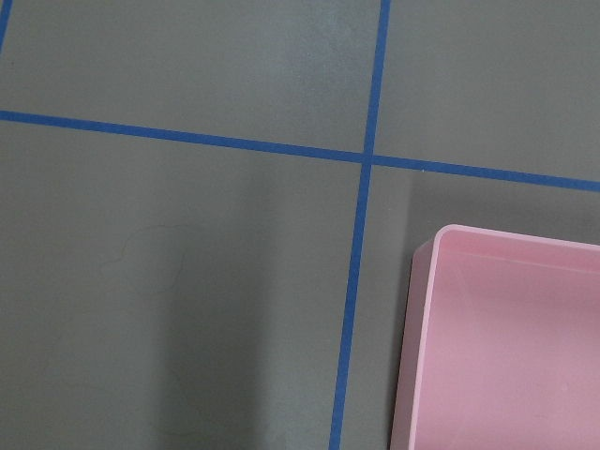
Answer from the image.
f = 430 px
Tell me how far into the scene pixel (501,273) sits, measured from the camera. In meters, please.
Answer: Roughly 0.417 m from the viewpoint.
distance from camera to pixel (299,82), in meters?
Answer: Looks like 0.446 m.
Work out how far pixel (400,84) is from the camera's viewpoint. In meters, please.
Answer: About 0.444 m from the camera.
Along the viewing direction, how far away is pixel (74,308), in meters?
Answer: The camera is 0.424 m from pixel (74,308).
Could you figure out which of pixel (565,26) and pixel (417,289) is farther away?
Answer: Pixel (565,26) is the more distant one.
